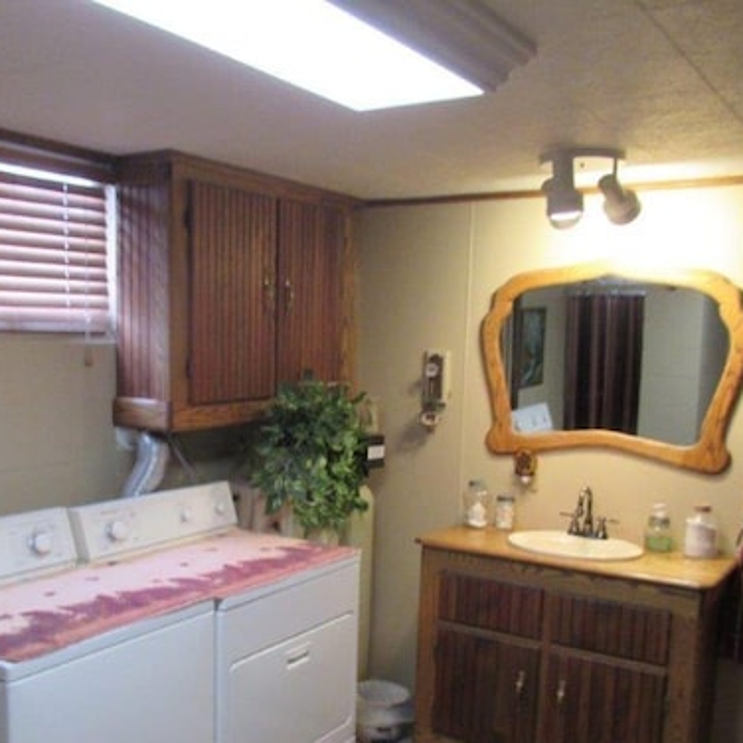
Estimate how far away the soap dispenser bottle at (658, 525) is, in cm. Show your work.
Opposite edges: (658, 503), (658, 553)
Real size ≈ 18.5 cm
Apparent size = 553 - 503 = 50 px
Focal length ≈ 930 px
Distance from the camera = focal length * real size / apparent size = 930 * 18.5 / 50 = 344.1 cm
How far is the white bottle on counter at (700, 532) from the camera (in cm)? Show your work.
Opposite edges: (701, 505), (701, 559)
Real size ≈ 19.0 cm
Apparent size = 559 - 505 = 54 px
Distance from the camera = focal length * real size / apparent size = 930 * 19.0 / 54 = 327.2 cm
